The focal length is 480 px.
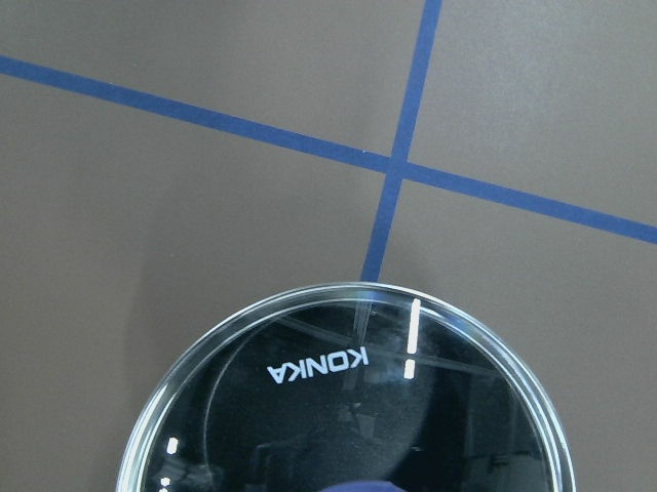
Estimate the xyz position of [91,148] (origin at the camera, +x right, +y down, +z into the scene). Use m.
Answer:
(-0.134, -0.057, 0.271)

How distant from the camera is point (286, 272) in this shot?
10.71 inches

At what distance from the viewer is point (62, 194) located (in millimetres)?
268

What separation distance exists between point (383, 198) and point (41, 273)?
0.197 meters

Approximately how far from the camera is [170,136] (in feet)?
0.896

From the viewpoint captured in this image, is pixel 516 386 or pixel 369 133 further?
pixel 369 133

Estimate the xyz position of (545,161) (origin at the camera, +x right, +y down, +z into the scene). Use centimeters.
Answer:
(12.9, -5.2, 28.3)

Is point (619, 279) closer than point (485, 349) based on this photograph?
No

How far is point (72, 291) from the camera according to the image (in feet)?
0.872

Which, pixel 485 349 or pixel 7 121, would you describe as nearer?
pixel 485 349

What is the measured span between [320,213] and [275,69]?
3.50 inches

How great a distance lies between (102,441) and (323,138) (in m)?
0.210

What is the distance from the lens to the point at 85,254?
0.267 meters

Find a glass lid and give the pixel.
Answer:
[338, 411]

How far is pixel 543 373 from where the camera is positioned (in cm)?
27.7

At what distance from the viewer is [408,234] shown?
27.7 cm

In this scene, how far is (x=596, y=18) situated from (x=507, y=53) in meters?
0.061

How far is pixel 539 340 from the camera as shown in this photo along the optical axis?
27.7 centimetres
